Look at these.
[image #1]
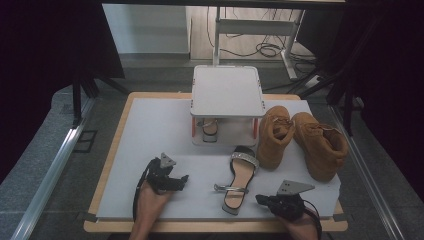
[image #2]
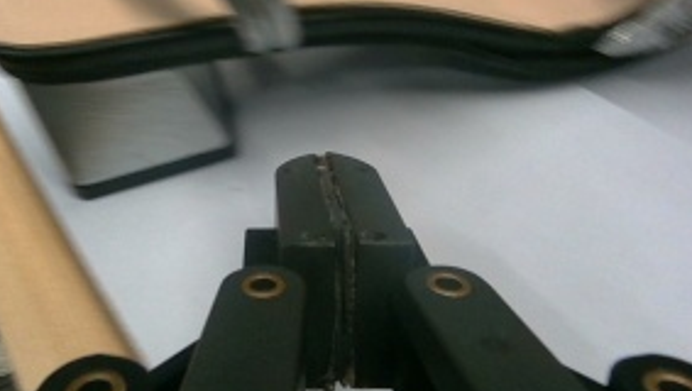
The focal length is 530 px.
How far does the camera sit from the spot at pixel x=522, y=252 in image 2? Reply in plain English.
12.9 centimeters from the camera.

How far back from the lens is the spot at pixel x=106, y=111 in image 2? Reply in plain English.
14.5 centimeters, roughly.

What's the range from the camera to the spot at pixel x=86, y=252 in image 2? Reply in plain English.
I'd say 13.3 centimeters.

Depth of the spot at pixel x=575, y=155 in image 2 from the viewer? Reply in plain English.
Maybe 14.2 centimeters.

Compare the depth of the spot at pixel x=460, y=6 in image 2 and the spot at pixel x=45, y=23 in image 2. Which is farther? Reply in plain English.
Farther: the spot at pixel x=460, y=6 in image 2

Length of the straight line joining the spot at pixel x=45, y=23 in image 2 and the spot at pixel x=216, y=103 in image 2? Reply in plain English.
About 5.0 centimeters apart.

